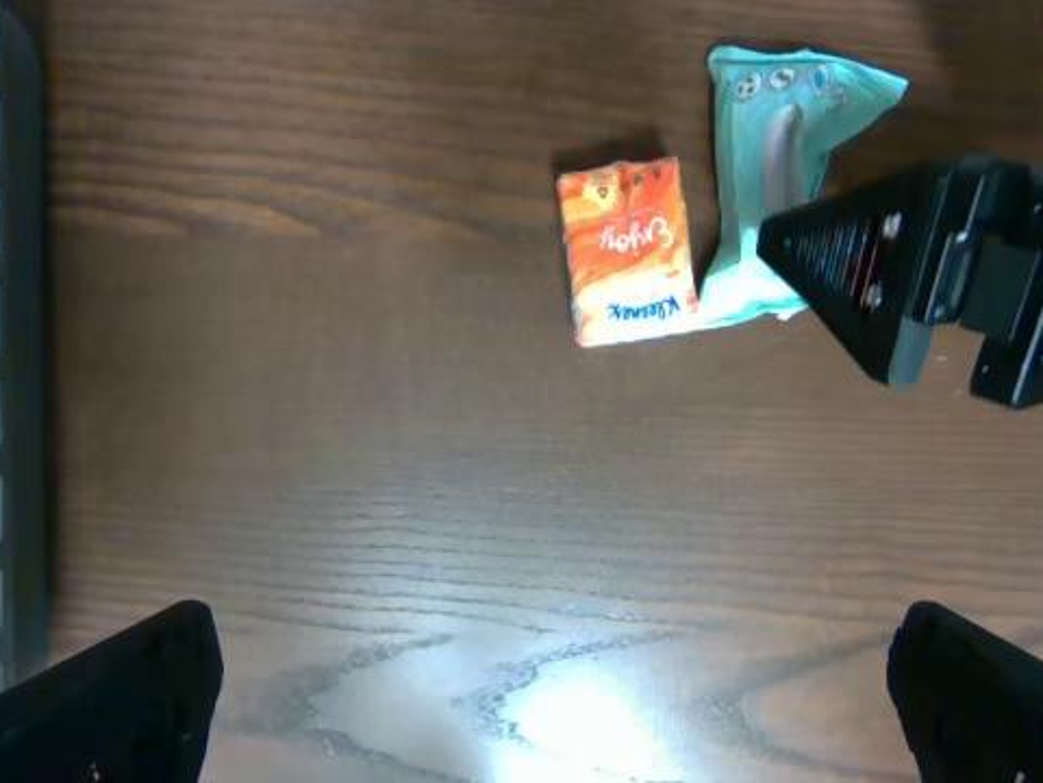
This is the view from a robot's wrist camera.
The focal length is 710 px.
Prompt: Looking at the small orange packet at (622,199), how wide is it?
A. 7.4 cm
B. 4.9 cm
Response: B

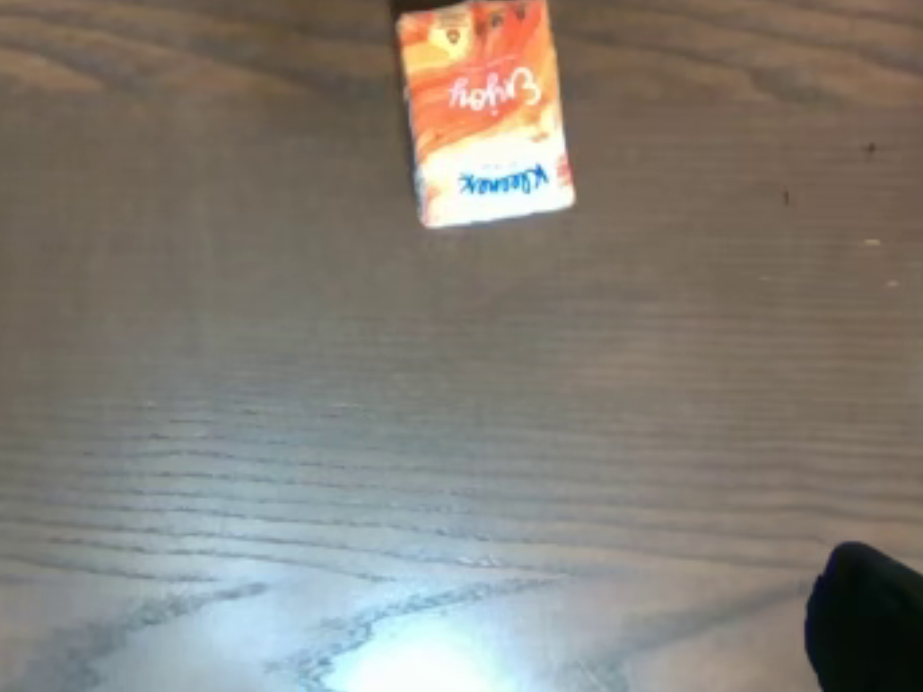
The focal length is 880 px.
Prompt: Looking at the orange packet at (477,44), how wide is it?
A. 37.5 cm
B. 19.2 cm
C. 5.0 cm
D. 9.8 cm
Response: C

